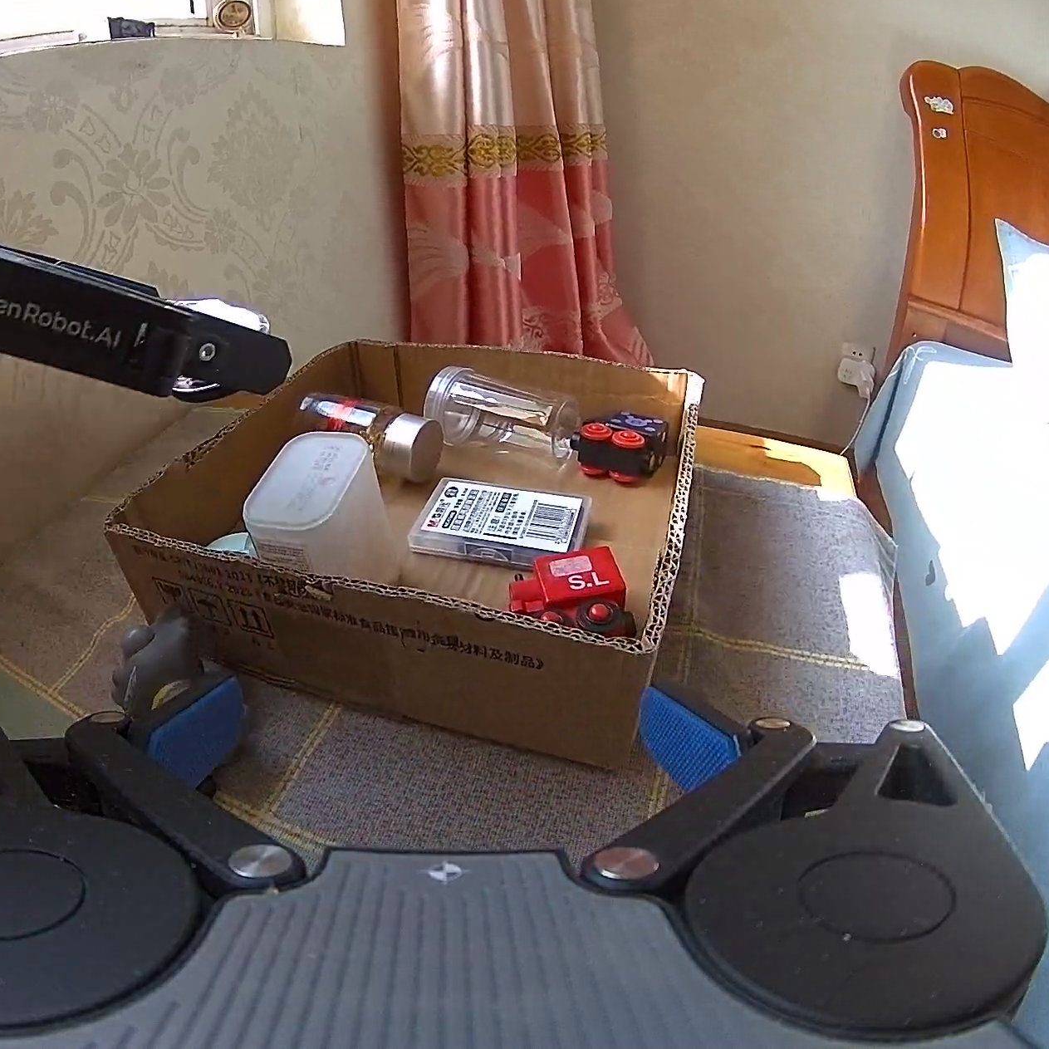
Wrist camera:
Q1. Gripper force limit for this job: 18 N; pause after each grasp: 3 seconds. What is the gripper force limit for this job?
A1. 18 N

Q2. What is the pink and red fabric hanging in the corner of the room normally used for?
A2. It is used to cover a window and block out light.

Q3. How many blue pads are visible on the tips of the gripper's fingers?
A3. Two

Q4. What's the end-to-end length of the flat case near (499, 522), in m? Digits only.
A4. 0.089

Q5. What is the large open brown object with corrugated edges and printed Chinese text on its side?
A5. A cardboard box

